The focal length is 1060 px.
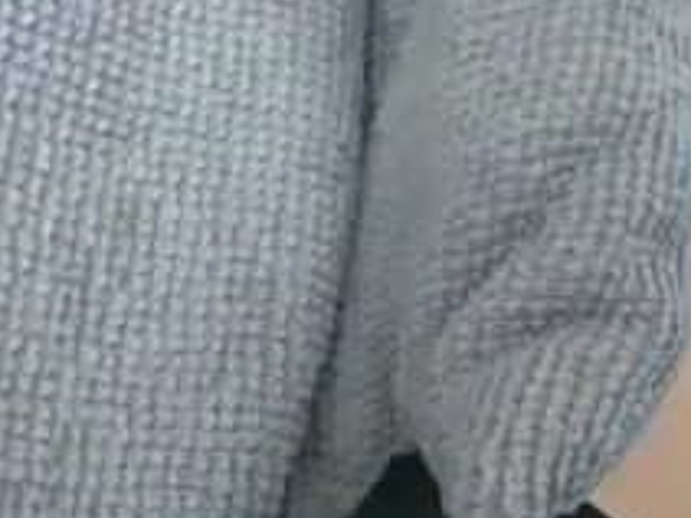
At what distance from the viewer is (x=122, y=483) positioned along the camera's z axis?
0.099 metres

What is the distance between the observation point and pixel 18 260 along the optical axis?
0.315 feet

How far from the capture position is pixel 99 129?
0.104 m

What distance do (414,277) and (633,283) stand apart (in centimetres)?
2.2

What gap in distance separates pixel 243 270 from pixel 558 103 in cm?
3.7

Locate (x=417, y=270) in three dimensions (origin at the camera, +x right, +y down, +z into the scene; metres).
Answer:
(0.007, 0.001, 0.108)

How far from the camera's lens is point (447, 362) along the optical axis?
10.1 centimetres

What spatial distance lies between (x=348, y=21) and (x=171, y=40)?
0.97 inches

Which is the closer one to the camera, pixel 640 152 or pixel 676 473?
pixel 640 152

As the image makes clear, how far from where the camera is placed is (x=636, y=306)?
0.101 metres

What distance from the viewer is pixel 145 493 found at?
0.329 ft

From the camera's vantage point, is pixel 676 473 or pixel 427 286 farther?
pixel 676 473

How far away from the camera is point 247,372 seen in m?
0.109

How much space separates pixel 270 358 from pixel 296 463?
11mm

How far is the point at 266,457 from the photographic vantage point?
0.356 ft

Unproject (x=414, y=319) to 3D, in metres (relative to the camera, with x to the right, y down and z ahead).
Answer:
(0.007, 0.006, 0.106)

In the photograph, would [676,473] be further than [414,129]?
Yes

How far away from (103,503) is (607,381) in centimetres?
4.8

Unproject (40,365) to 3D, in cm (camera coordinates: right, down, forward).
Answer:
(-2.7, 1.0, 9.6)

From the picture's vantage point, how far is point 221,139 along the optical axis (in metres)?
0.113
